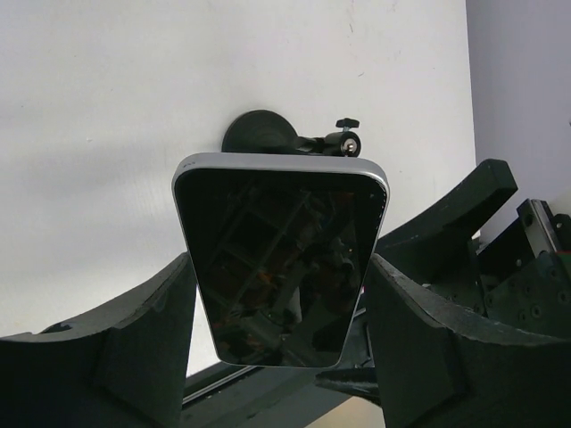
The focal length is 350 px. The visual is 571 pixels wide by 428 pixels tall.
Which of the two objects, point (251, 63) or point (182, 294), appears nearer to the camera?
point (182, 294)

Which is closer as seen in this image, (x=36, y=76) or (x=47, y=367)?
(x=47, y=367)

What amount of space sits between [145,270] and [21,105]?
0.205m

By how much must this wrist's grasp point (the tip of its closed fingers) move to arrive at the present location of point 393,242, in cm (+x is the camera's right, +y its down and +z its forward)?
(6.4, -0.4, 5.7)

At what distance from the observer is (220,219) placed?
0.413ft

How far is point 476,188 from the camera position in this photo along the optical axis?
18.1 cm

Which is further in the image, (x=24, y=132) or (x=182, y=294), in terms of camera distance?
(x=24, y=132)

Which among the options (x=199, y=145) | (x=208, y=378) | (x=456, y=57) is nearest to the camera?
(x=199, y=145)

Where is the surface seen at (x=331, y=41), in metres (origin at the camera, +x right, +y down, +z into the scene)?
(0.064, -0.257, 0.502)

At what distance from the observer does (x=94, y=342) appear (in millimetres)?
61

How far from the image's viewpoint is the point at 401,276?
4.42 inches

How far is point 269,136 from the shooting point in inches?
17.87

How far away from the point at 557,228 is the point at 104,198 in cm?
39.0

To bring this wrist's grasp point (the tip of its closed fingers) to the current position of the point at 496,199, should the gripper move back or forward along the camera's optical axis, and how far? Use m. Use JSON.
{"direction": "forward", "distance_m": 0.023}

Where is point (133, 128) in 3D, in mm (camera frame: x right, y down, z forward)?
(-170, -100, 383)

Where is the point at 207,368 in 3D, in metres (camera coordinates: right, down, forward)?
(-0.105, 0.197, 0.459)

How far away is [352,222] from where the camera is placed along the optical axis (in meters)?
0.126

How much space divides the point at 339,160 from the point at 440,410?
7.5 centimetres

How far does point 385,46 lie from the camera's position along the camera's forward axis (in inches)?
21.88

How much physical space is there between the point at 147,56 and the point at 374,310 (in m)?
0.384

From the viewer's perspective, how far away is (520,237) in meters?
0.179

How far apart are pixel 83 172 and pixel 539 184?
0.760 metres

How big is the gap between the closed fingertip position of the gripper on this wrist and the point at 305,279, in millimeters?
12

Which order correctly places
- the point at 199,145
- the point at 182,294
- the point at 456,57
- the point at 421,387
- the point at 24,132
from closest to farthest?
the point at 421,387 → the point at 182,294 → the point at 24,132 → the point at 199,145 → the point at 456,57

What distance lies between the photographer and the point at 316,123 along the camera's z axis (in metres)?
0.504

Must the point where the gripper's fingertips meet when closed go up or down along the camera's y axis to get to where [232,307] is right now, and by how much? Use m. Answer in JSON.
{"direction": "down", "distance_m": 0.023}

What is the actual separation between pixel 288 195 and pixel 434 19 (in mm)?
649
